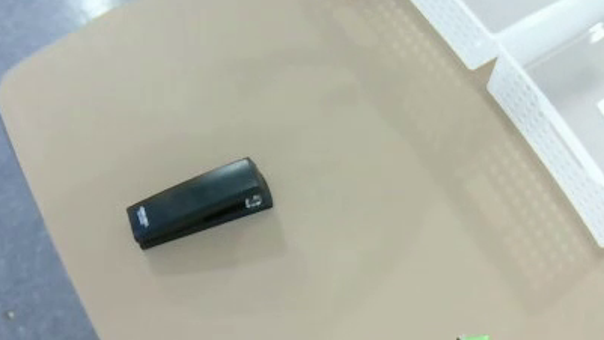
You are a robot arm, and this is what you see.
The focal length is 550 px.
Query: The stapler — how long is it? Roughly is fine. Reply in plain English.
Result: The longest side of the stapler is approximately 11 cm.
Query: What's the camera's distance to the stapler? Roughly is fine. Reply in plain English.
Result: The depth of the stapler is 43 cm.
